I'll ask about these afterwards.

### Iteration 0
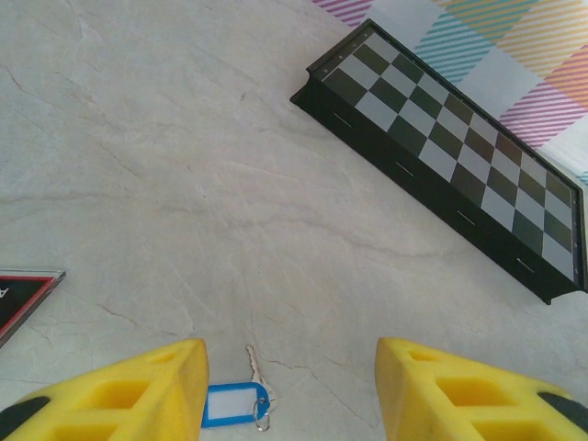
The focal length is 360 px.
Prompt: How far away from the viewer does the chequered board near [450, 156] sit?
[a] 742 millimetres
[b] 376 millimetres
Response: [b] 376 millimetres

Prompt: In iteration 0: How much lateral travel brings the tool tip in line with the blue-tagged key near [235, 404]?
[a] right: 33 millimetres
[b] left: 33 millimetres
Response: [b] left: 33 millimetres


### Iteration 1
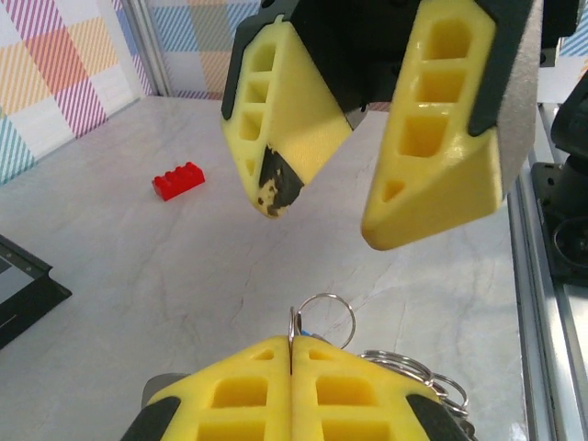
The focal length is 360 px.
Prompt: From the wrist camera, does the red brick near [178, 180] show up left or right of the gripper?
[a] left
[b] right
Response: [a] left

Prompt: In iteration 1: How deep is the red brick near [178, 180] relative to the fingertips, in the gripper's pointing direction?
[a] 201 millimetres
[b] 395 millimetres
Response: [b] 395 millimetres

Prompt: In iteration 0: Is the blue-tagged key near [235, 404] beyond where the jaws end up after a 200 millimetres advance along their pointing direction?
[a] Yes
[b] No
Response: [b] No

